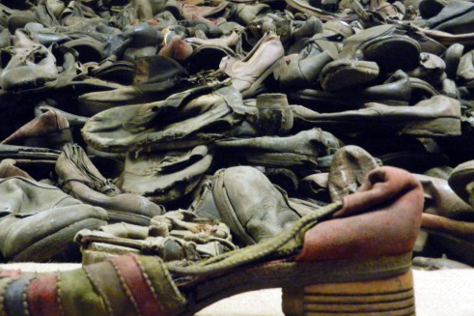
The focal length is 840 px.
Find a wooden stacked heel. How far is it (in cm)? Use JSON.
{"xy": [355, 311], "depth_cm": 43.6}
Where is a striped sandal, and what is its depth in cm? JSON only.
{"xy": [298, 260], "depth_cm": 43.7}
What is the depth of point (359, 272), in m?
0.435
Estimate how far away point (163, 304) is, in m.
0.432
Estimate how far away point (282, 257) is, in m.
0.441
